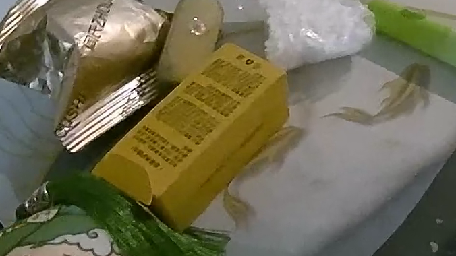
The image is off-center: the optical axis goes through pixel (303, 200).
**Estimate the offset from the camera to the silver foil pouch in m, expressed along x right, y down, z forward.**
(-0.084, -0.057, 0.188)

